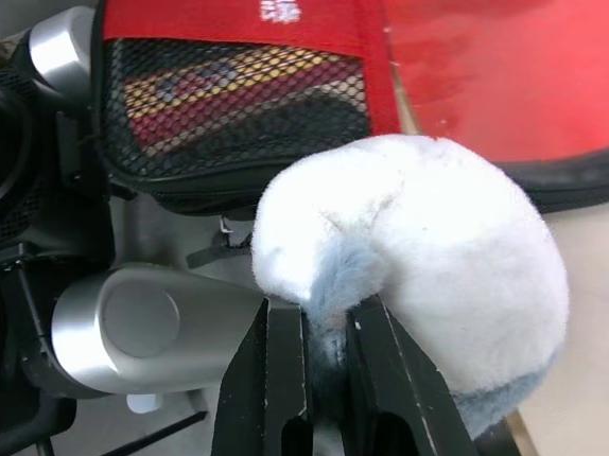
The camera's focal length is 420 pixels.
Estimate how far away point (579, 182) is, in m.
0.15
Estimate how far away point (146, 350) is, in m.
0.29
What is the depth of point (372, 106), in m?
0.17
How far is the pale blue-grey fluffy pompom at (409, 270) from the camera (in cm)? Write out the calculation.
True span ≈ 7.3 cm
Edge pixels: (346, 145), (488, 424)
Span in pixels = sqrt((488 - 346)^2 + (424 - 145)^2) = 313 px
Distance from the camera = focal length * true span / span in pixels = 420 * 7.3 / 313 = 9.8 cm
